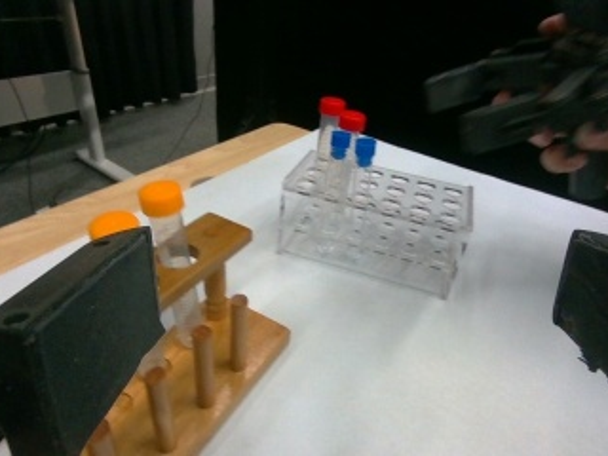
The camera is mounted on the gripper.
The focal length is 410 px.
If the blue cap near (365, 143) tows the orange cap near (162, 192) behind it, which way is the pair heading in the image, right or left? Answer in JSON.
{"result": "right"}

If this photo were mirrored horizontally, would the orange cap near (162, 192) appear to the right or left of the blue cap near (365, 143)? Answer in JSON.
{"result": "right"}

